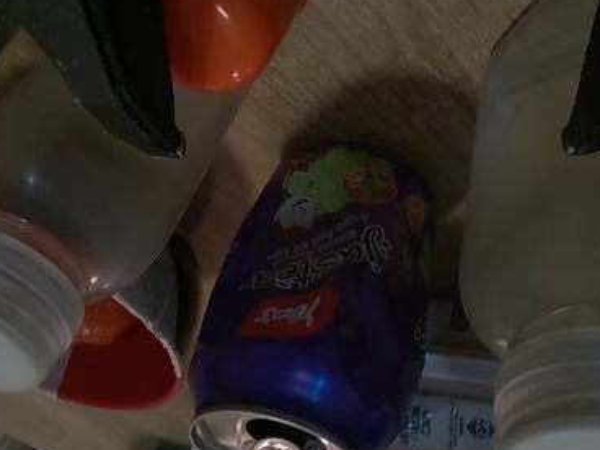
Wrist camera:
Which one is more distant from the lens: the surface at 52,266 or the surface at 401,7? surface at 401,7
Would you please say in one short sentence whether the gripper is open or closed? The gripper is open.
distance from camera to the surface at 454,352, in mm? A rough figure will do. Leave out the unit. 231
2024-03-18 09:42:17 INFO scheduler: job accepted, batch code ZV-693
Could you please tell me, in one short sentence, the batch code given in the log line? The batch code is ZV-693.
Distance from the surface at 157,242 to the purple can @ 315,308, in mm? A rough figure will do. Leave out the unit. 44
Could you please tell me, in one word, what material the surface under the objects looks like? Wood
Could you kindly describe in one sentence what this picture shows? A dimly lit view past dark gripper fingers shows a drink can lying among translucent bottles and other items on a wood-look surface.
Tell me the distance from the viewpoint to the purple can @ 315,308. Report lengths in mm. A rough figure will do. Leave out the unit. 170
